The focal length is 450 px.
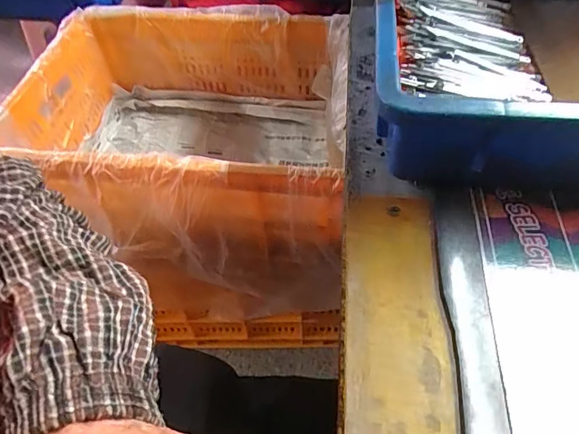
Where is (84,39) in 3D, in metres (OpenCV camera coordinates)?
(-0.334, -0.289, 0.739)

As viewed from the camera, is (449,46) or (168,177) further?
(168,177)

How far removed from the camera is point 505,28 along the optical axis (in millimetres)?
402

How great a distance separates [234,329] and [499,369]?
705 mm

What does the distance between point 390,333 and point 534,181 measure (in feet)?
0.467

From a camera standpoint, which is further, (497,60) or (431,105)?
(497,60)

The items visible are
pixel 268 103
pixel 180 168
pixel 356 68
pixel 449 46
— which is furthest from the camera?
pixel 268 103

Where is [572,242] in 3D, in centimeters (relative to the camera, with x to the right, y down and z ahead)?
(17.7, 1.6, 27.9)

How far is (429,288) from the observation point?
0.259m

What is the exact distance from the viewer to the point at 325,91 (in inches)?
29.34

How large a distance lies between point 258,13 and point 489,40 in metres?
0.427

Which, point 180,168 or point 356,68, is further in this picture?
point 180,168

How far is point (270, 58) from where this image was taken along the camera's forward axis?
2.499ft

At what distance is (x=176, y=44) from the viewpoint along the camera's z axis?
30.24 inches

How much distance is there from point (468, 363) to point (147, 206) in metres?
0.429

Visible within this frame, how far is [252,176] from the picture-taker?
0.508 metres

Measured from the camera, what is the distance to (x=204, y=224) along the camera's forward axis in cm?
58.9

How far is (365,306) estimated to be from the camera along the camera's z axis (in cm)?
25.5

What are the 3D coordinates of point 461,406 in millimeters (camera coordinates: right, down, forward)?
(83, 91, 218)

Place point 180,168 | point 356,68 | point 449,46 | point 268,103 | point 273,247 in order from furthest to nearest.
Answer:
point 268,103 > point 273,247 > point 180,168 > point 356,68 > point 449,46

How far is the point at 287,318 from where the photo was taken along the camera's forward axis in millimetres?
818

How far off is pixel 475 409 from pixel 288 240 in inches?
15.19

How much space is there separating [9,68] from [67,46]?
1.212 m
